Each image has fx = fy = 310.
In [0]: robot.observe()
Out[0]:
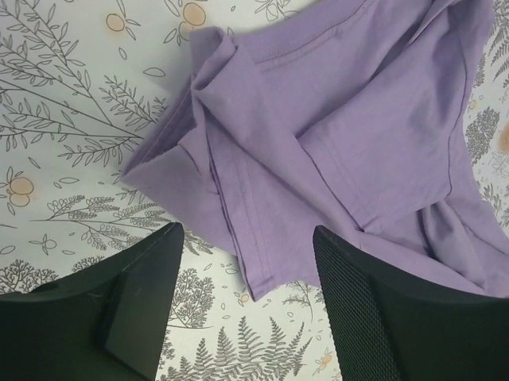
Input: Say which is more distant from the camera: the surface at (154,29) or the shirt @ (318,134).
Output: The shirt @ (318,134).
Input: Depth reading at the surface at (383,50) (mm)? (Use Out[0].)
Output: About 237 mm.
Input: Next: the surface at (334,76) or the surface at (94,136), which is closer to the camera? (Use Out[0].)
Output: The surface at (94,136).
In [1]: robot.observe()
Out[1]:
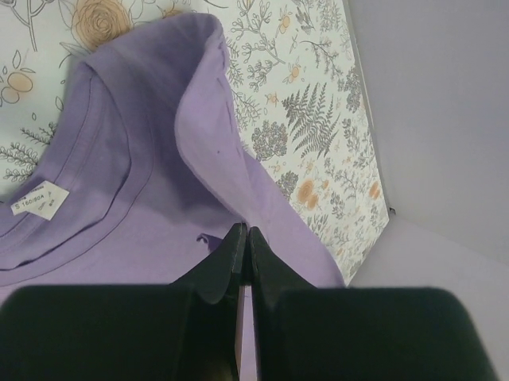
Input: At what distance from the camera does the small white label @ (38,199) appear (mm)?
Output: About 217 mm.
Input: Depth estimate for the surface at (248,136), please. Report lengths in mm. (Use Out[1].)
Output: About 352 mm.
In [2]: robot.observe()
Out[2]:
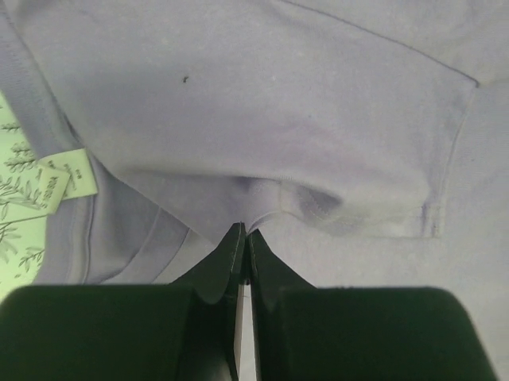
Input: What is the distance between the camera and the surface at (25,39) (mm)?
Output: About 145 mm.
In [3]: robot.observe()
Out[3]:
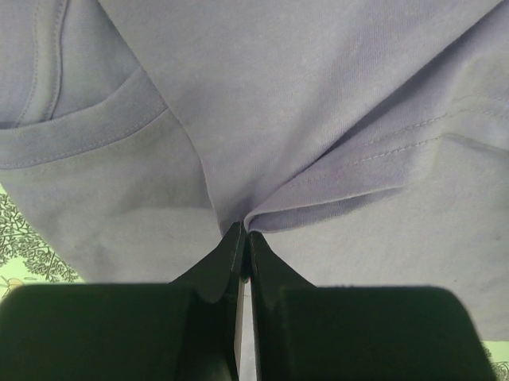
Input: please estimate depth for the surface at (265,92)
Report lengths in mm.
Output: About 129 mm.
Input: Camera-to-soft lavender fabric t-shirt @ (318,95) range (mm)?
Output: About 130 mm.
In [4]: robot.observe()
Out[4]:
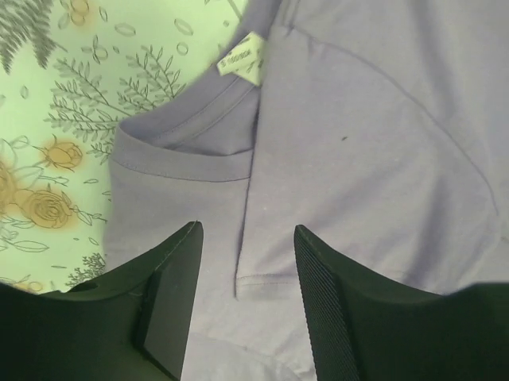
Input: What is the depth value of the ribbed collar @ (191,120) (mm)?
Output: About 195 mm.
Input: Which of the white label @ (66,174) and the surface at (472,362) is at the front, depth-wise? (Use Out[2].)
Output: The surface at (472,362).
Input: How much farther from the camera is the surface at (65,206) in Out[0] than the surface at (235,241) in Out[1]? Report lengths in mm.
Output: 58 mm.
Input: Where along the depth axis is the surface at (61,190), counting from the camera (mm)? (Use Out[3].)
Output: About 155 mm.
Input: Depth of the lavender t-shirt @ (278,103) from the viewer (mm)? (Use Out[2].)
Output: About 162 mm.
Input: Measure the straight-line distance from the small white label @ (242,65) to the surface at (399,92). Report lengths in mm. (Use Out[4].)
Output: About 108 mm.
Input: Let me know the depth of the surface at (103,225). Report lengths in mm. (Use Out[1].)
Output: About 262 mm.
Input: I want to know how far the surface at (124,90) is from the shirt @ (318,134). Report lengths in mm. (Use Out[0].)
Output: About 125 mm.
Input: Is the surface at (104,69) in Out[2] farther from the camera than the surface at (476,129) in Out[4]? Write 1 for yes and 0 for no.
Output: 0
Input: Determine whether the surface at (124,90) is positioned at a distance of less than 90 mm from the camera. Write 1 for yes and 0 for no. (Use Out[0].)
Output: 0
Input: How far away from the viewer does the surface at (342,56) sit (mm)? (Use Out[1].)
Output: About 418 mm.
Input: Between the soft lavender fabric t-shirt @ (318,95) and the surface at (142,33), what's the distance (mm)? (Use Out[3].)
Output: About 72 mm.
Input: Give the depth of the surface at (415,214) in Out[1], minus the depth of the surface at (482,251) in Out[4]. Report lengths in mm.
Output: 591 mm.
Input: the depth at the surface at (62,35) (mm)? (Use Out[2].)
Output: About 146 mm.
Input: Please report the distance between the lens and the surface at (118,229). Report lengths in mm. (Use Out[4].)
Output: About 212 mm.
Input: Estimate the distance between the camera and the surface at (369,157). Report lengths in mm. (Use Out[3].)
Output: About 136 mm.
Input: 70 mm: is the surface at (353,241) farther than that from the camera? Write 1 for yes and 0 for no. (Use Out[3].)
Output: 1
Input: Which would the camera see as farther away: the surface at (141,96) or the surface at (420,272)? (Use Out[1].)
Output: The surface at (420,272).
